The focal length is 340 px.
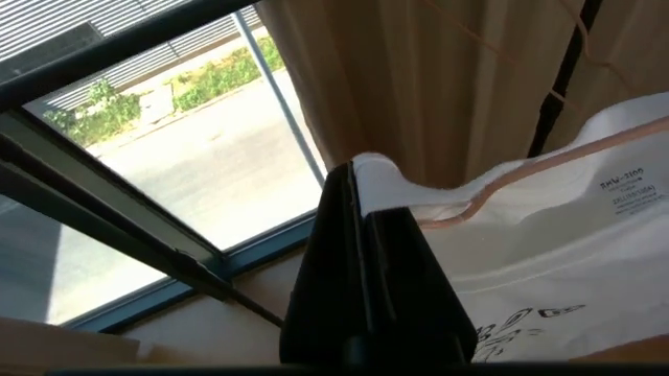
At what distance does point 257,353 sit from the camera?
4.242 feet

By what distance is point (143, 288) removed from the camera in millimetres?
1513

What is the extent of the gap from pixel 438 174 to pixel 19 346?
104.3cm

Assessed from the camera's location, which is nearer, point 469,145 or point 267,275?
point 469,145

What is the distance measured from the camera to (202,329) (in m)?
1.412

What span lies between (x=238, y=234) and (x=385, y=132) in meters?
0.876

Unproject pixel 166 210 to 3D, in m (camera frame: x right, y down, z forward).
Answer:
(-0.574, 0.074, 1.176)

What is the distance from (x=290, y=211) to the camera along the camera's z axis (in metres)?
1.463

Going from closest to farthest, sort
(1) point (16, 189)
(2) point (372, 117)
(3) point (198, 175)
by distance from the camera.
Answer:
(1) point (16, 189)
(2) point (372, 117)
(3) point (198, 175)

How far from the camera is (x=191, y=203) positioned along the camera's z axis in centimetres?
122.3

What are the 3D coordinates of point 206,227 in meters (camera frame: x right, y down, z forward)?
(-0.500, 0.152, 1.353)

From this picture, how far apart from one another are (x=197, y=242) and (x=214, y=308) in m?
0.332

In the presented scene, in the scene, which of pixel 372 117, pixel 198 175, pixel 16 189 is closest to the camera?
pixel 16 189

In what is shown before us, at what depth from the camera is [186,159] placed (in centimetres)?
107.5

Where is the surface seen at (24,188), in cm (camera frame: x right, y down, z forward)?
(-36.7, -0.1, 40.1)

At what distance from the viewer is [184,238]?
123.0 centimetres

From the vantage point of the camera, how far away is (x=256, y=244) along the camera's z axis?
151.6 centimetres

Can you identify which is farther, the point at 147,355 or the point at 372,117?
the point at 147,355

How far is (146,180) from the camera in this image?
108.1 centimetres

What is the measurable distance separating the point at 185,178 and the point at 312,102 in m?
0.670

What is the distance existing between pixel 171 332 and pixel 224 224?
53.8 centimetres

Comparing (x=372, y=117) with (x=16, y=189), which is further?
(x=372, y=117)

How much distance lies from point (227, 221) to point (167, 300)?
0.474 m
